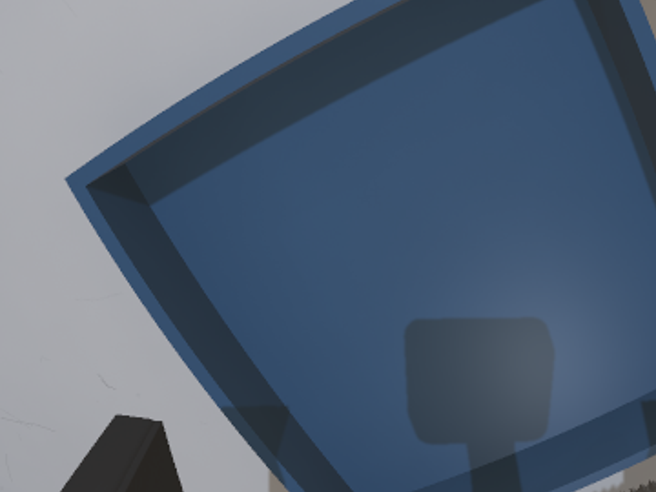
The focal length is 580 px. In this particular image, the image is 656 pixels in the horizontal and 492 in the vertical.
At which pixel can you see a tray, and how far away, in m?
[440, 243], 0.153 m

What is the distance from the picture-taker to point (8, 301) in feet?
0.61

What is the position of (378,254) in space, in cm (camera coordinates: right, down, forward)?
(1.4, 0.2, 15.6)

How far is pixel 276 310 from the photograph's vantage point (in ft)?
0.55

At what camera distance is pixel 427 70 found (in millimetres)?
136

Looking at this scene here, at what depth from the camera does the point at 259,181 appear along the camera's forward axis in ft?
0.50

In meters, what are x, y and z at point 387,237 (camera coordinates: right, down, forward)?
(0.016, -0.002, 0.154)

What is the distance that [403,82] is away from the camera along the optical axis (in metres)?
0.14

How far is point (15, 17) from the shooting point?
148 millimetres

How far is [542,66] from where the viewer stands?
132mm

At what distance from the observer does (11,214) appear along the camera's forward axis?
17.2cm
